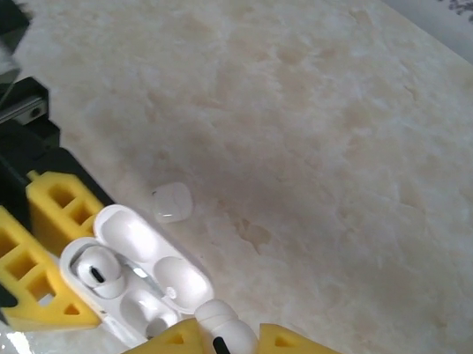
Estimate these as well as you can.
If you pan a magnifier downward starting at the photo's top edge, which of the earbud at pixel x=228, y=340 or the lid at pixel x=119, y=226 does it pass over first? the lid
Moving straight at a fixed speed, which of the lid or the earbud at pixel x=228, y=340 would take the camera fewer seconds to touch? the earbud
If the lid's image x-coordinate (increasing rightward) were mistakenly reported using the earbud at pixel x=228, y=340's, would the value be too large or too small? too large
To set a cup at the far right of the pair in the image, next to which object should it go, the earbud at pixel x=228, y=340 or the lid? the earbud
A list sorted from nearest to farthest from the camera puts the lid before the earbud at pixel x=228, y=340. Is that order wrong or correct? wrong
